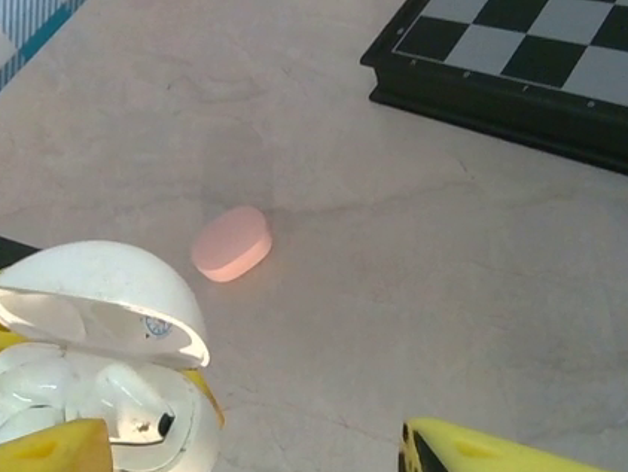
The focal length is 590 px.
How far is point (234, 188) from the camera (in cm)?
46.6
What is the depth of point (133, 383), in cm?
10.2
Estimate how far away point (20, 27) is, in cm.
72.6
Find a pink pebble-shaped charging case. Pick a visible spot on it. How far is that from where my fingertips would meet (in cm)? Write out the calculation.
Where the fingertips would meet: pixel (253, 449), depth ≈ 9.3 cm
Pink pebble-shaped charging case: pixel (232, 244), depth ≈ 40.5 cm
Ahead = object depth − fingertip depth = 40.5 − 9.3 = 31.2 cm
Right of the fingertips ≈ -1.0 cm
Down from the fingertips ≈ -2.4 cm
Distance = √(ahead² + right² + down²) = √(31.2² + (-1.0)² + (-2.4)²) = 31.3 cm
